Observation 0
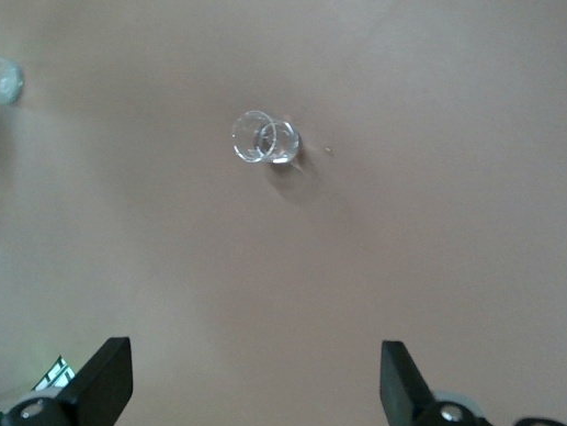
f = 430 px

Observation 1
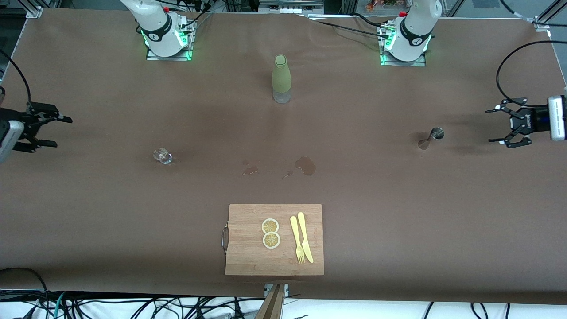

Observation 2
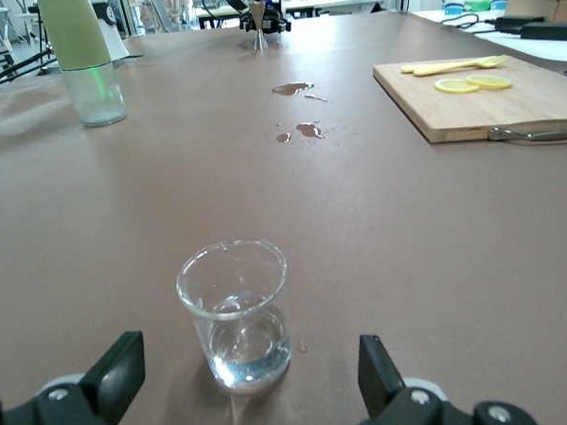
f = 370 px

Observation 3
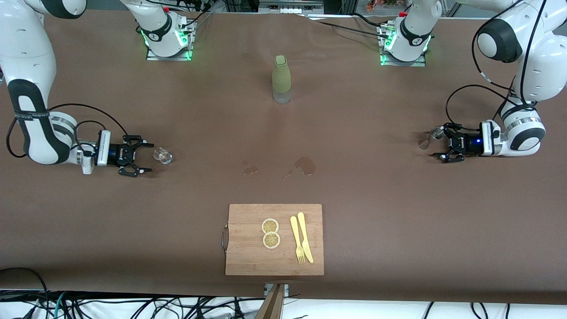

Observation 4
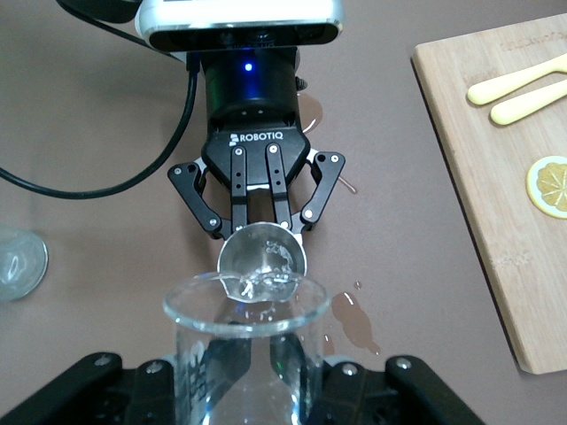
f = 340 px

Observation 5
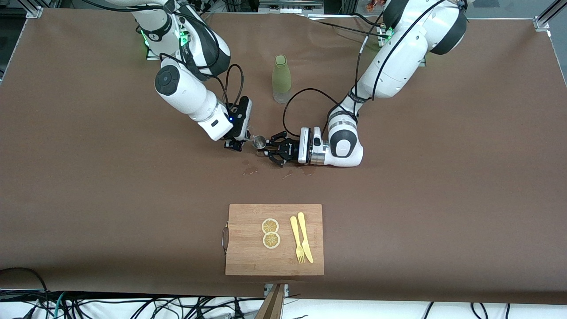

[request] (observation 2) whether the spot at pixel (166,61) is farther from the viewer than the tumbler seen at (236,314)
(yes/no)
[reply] Yes
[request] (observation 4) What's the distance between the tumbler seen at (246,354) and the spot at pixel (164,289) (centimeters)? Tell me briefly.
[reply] ~25.6 cm
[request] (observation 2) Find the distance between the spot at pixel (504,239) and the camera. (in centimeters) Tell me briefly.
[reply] Maybe 25.7 cm.
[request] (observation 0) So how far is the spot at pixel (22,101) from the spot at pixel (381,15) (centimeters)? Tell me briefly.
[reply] Around 57.8 cm, point to point.
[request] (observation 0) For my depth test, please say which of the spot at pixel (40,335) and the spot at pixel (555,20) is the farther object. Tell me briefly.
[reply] The spot at pixel (40,335), by depth.
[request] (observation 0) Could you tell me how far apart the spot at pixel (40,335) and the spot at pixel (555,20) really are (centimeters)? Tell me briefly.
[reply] Around 75.0 cm, point to point.
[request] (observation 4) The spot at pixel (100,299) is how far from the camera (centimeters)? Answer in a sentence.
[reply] The camera is 32.9 cm from the spot at pixel (100,299).
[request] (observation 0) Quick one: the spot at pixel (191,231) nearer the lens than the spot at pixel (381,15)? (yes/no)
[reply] No
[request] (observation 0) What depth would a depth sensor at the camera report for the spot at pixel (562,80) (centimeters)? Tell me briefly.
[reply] About 33.3 cm.
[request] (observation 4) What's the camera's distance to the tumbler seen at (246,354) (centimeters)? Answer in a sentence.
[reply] It's roughly 9.6 cm from the lens.
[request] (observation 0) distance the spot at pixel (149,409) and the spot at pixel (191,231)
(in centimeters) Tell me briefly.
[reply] Just about 23.6 cm.
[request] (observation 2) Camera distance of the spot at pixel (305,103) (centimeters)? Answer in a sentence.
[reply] It's about 55.6 cm away.
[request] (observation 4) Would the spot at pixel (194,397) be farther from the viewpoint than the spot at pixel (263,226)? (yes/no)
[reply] No
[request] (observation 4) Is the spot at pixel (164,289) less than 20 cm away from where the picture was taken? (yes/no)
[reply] No
